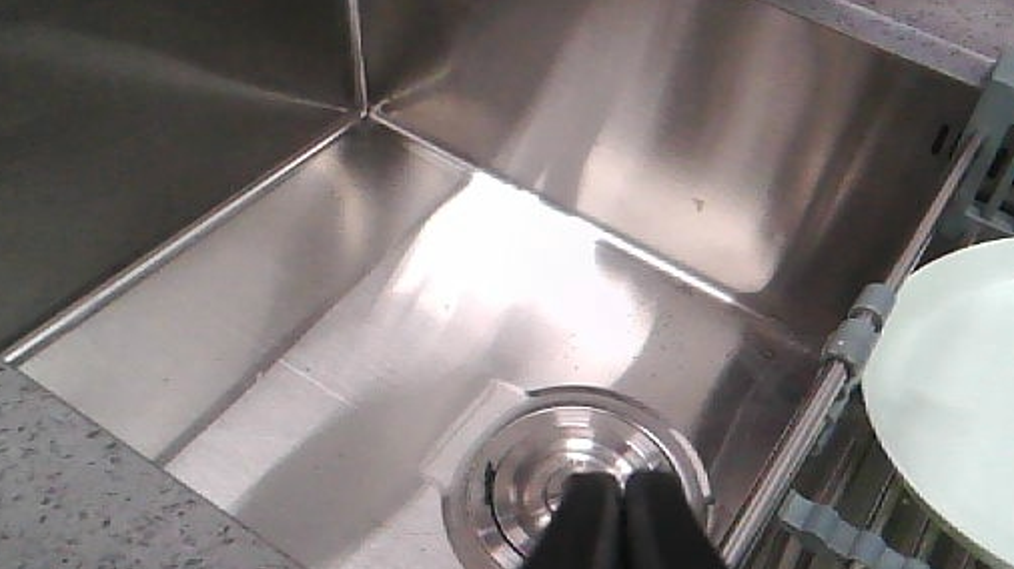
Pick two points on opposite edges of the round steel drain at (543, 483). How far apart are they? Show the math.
True size ≈ 12.9 cm
Edge pixels: (446, 514), (683, 440)
Size in the image = √((683 - 446)² + (514 - 440)²) = 248 px
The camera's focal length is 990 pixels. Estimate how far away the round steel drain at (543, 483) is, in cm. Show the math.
Distance = focal length × true size / size in the image = 990 × 12.9 / 248 = 51.5 cm
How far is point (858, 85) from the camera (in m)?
0.47
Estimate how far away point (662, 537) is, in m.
0.10
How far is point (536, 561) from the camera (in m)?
0.09
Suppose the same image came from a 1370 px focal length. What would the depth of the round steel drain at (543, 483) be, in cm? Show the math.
Distance = focal length × true size / size in the image = 1370 × 12.9 / 248 = 71.3 cm
